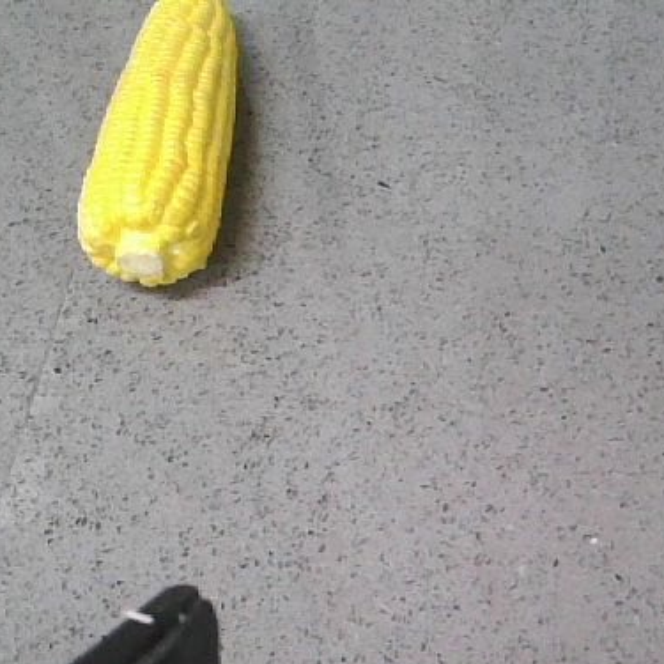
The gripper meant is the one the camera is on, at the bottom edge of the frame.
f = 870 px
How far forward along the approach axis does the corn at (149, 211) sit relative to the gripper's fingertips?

21.9 centimetres

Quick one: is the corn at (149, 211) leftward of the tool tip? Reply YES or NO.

YES

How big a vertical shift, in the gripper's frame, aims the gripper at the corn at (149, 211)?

2.5 centimetres up

